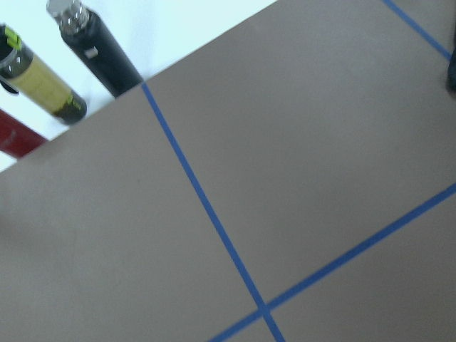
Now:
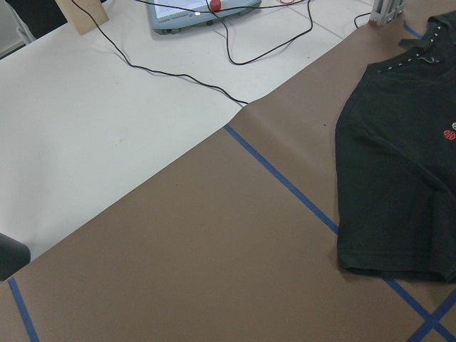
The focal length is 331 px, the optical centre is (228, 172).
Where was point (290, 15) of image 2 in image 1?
out of view
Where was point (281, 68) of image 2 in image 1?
out of view
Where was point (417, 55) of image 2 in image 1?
out of view
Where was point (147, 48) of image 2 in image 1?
out of view
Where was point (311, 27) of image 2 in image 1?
out of view
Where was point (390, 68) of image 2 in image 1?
out of view
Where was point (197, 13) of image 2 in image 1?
out of view
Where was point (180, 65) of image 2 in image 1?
out of view
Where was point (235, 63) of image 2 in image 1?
out of view
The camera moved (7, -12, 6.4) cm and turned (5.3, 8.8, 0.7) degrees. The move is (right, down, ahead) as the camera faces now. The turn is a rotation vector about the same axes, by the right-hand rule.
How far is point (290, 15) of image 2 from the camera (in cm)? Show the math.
In image 1: out of view, so can't triangulate
Depth: about 85.8 cm
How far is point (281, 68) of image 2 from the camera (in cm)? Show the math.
In image 1: out of view, so can't triangulate
Depth: about 76.8 cm
